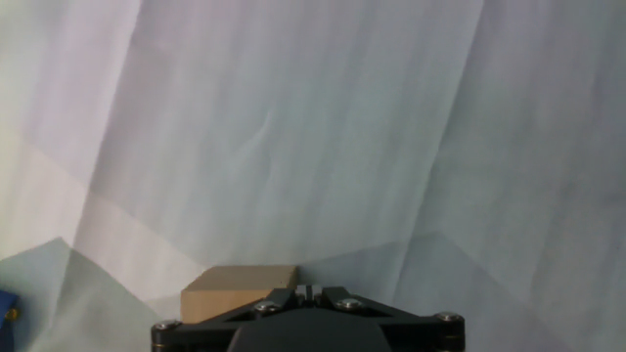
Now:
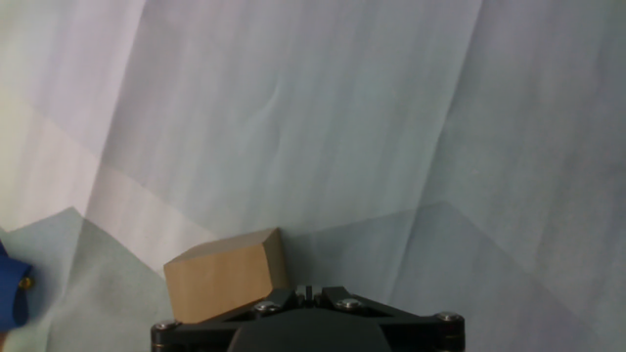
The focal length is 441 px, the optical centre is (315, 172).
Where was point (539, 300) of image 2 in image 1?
[532, 331]
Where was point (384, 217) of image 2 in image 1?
[377, 248]
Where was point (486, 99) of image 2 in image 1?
[480, 128]
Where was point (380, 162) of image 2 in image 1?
[372, 192]
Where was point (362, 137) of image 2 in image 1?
[354, 166]
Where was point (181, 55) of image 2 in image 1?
[171, 83]
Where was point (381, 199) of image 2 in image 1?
[374, 230]
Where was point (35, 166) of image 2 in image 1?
[22, 196]
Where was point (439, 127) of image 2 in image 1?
[432, 157]
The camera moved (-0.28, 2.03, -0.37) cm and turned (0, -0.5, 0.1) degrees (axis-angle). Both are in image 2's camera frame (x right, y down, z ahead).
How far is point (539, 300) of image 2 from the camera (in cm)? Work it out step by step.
In image 1: (532, 331)
Lens distortion: small
Corrected for the turn = (532, 331) rotated by (0, 0.5, -0.1) degrees = (537, 331)
Parallax in y = 331 - 300 = 31 px
Pixels from centre = 331 - 172 = 159 px
Depth = (focal length * move down - pixels from centre * move ahead) / parallax = (441 * 2.03 - 159 * (-0.37)) / 31 = (895.23 - (-58.83)) / 31 = 954.06 / 31 = 30.8 cm
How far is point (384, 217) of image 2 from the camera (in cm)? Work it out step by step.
In image 1: (377, 248)
Lens distortion: small
Corrected for the turn = (377, 248) rotated by (0, 0.5, -0.1) degrees = (381, 248)
Parallax in y = 248 - 217 = 31 px
Pixels from centre = 248 - 172 = 76 px
Depth = (focal length * move down - pixels from centre * move ahead) / parallax = (441 * 2.03 - 76 * (-0.37)) / 31 = (895.23 - (-28.12)) / 31 = 923.35 / 31 = 29.8 cm
